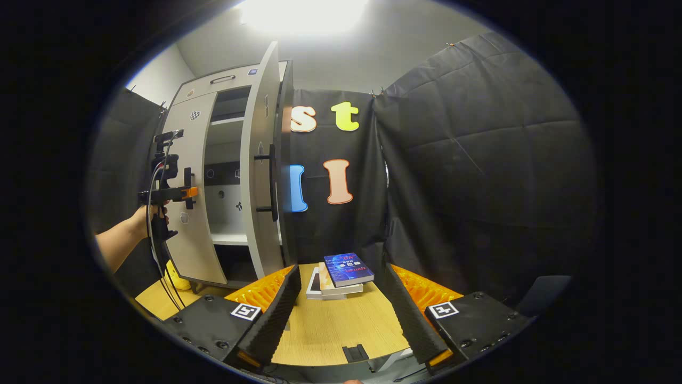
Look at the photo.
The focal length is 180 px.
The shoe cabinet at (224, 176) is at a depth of 0.584 m.
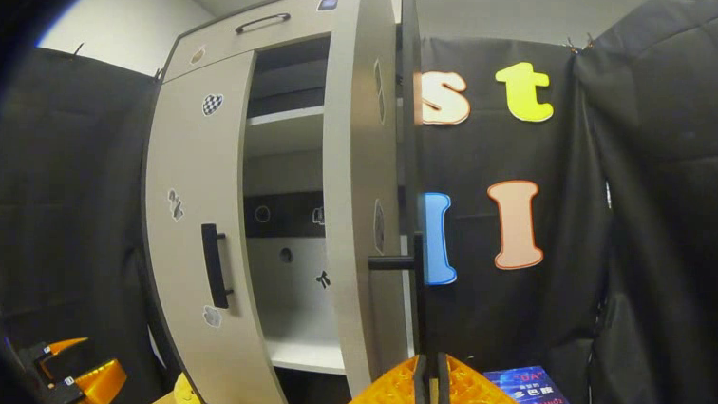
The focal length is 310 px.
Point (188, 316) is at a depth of 0.419 m.
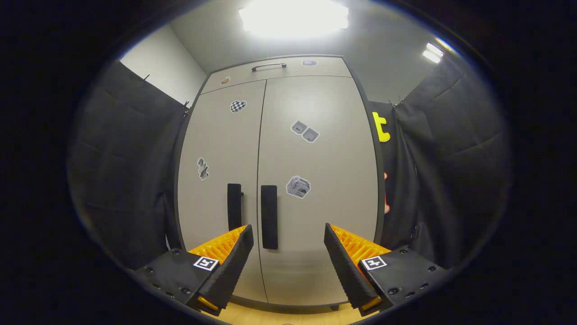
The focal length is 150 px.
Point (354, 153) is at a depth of 0.261 m.
